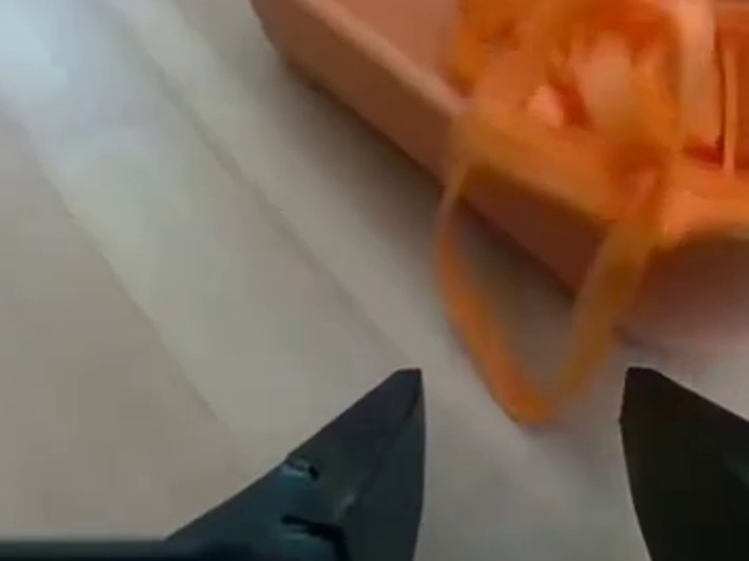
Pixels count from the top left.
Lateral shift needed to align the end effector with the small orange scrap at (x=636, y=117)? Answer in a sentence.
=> The side offset from the fingertips to the small orange scrap at (x=636, y=117) works out to 19 mm right.
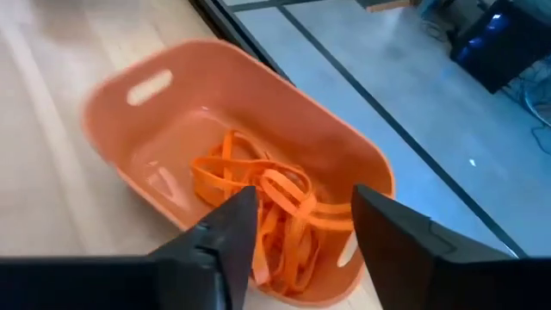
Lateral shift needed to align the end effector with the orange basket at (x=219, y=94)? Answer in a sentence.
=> The side offset from the fingertips to the orange basket at (x=219, y=94) works out to 50 mm left.
